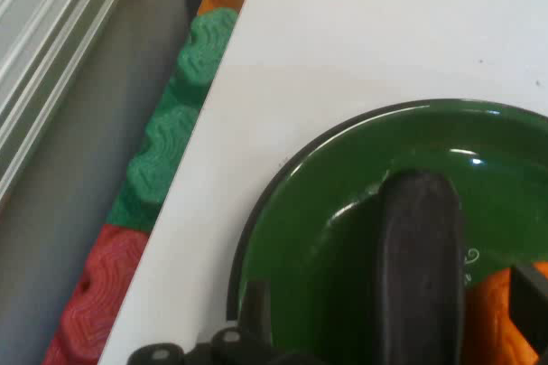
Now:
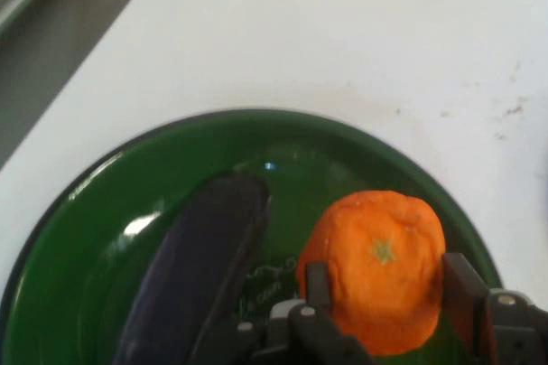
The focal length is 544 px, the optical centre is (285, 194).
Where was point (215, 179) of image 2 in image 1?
[404, 179]
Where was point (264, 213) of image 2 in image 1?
[460, 208]
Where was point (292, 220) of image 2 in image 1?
[464, 209]
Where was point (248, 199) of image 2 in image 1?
[445, 196]
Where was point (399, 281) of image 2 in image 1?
out of view
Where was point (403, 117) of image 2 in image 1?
[545, 88]
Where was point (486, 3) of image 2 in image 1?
out of view
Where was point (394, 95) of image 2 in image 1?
[531, 66]
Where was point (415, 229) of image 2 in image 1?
out of view
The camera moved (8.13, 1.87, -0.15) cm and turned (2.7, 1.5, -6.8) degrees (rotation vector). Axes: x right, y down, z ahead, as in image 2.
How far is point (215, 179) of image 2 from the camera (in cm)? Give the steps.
In image 1: (404, 179)
Lens distortion: small
Corrected for the turn = (404, 179) rotated by (-2.7, -1.5, 6.8) degrees = (389, 218)
Disparity in x = 389 − 215 = 174 px
Pixels from centre = 389 − 285 = 104 px
Depth = (focal length × move right − pixels from centre × move ahead) ÷ disparity = (544 × 8.13 − 104 × (-0.15)) ÷ 174 = (4422.72 − (-15.6)) ÷ 174 = 4438.32 ÷ 174 = 25.5 cm
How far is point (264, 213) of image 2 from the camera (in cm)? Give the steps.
In image 1: (460, 208)
Lens distortion: small
Corrected for the turn = (460, 208) rotated by (-2.7, -1.5, 6.8) degrees = (441, 253)
Disparity in x = 441 − 264 = 177 px
Pixels from centre = 441 − 285 = 156 px
Depth = (focal length × move right − pixels from centre × move ahead) ÷ disparity = (544 × 8.13 − 156 × (-0.15)) ÷ 177 = (4422.72 − (-23.4)) ÷ 177 = 4446.12 ÷ 177 = 25.1 cm
